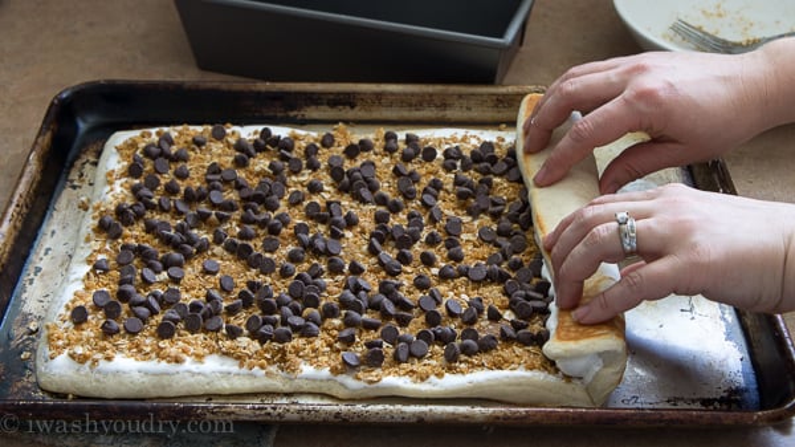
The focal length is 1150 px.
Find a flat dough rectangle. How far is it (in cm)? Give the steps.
Location: (266, 377)
Edges: (48, 317), (600, 401)
Size in pixels = sqrt((600 - 48)^2 + (401 - 317)^2) = 558 px
Real size: about 33.0 cm
Depth = focal length * real size / size in pixels = 1150 * 33.0 / 558 = 68.0 cm
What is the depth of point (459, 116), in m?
0.854
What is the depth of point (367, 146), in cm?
81.1
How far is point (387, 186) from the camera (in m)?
0.792
